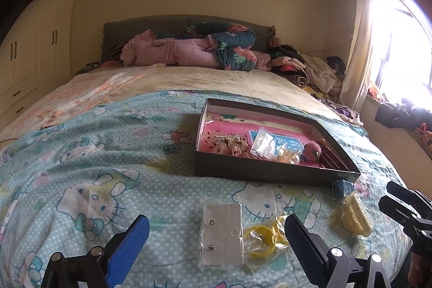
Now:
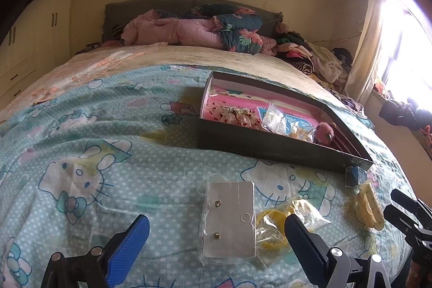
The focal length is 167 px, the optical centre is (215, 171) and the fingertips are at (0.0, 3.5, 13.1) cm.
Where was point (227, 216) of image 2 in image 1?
[220, 232]
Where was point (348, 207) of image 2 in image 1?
[334, 217]
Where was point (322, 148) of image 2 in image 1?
[306, 167]
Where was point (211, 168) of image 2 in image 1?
[206, 192]
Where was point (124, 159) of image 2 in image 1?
[134, 186]
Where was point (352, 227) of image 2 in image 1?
[338, 236]
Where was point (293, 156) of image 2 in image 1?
[280, 177]
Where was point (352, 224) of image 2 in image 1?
[338, 233]
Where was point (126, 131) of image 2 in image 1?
[133, 161]
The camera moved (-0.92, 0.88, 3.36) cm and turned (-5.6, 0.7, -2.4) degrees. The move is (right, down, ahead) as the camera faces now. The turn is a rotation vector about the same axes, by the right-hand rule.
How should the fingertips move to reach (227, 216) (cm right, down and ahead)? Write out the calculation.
Match in image 1: (220, 232)
Lens distortion: too large to triangulate
Estimated depth ≈ 12.9 cm
Right of the camera = (x − centre x) × depth / focal length = (227 − 215) × 12.9 / 167 = 0.9 cm
Down from the camera = (y − centre y) × depth / focal length = (216 − 171) × 12.9 / 167 = 3.5 cm
From the fingertips = (right, down, depth) − fingertips = (0.9, 3.5, 12.9) − (0.0, 3.5, 13.1) = (0.9, 0.0, -0.2) cm
Would closing now pinch that exact spot? yes
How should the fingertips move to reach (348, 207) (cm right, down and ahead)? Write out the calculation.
Match in image 1: (334, 217)
Lens distortion: too large to triangulate
Estimated depth ≈ 17.2 cm
Right of the camera ≈ 18.2 cm
Down from the camera ≈ 4.9 cm
From the fingertips = (right, down, depth) − fingertips = (18.2, 4.9, 17.2) − (0.0, 3.5, 13.1) = (18.2, 1.4, 4.1) cm
Would closing now pinch that exact spot? no
